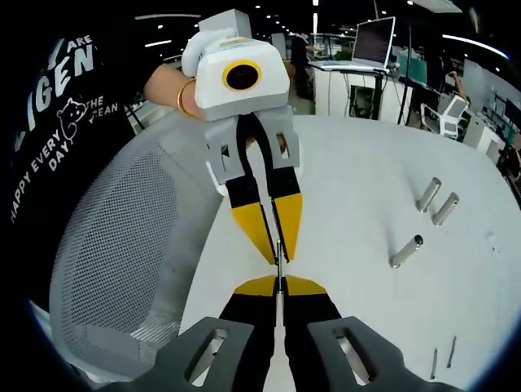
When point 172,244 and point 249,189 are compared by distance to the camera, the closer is point 249,189.
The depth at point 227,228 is 242 mm.
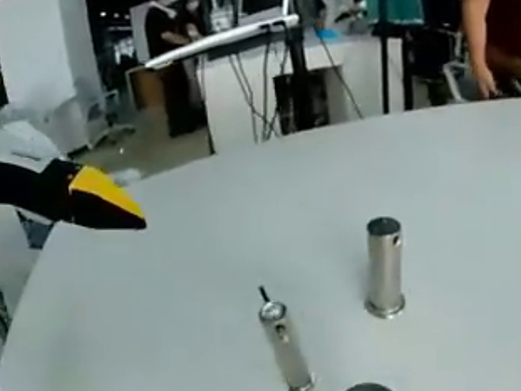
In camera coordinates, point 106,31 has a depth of 3718 mm.
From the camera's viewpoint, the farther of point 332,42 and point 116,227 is point 332,42.
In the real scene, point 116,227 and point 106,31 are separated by 4502 mm, point to point.
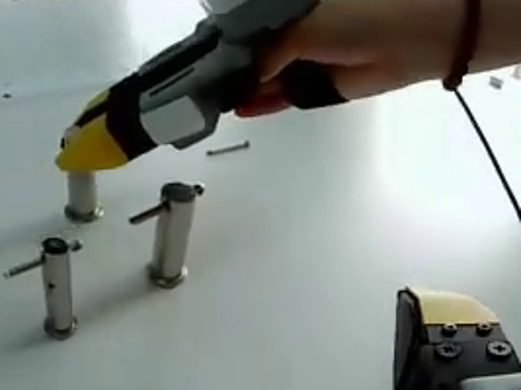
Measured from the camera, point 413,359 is 90 mm away.
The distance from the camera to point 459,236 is 362 mm.
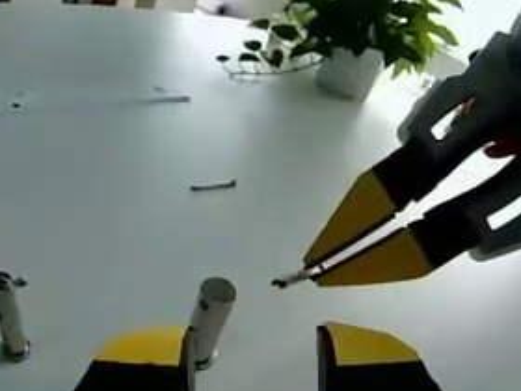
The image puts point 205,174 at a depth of 403 mm.
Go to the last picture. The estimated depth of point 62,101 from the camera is 427 mm.
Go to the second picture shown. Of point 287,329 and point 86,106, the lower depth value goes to point 287,329.
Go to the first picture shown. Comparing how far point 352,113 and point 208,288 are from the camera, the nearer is point 208,288.
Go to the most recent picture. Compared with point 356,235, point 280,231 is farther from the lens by 211 mm.
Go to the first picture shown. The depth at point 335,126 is 420 mm.
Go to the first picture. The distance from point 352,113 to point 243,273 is 2484 mm.
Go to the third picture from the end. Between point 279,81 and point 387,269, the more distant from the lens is point 279,81.
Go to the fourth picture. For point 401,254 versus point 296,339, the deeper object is point 296,339.
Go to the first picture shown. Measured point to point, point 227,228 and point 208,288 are 91 mm apart.
